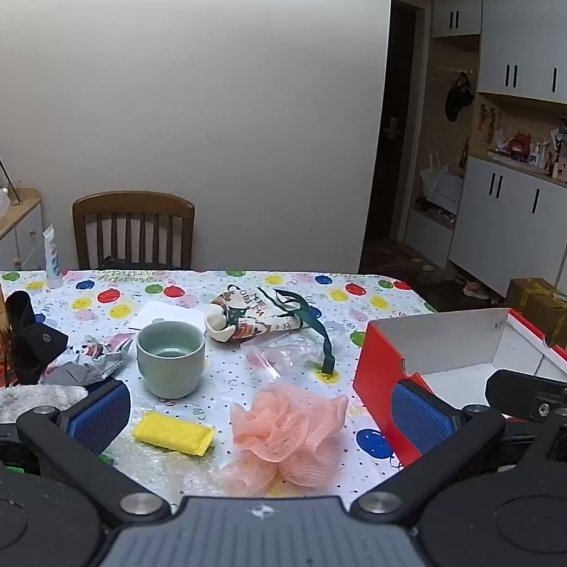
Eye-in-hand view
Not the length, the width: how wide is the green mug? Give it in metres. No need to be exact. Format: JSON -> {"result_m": 0.08}
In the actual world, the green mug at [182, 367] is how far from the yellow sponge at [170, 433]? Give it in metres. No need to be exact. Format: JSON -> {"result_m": 0.09}
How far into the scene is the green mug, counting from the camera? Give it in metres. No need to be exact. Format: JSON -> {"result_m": 0.48}
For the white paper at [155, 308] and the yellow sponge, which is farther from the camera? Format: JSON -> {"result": "white paper"}
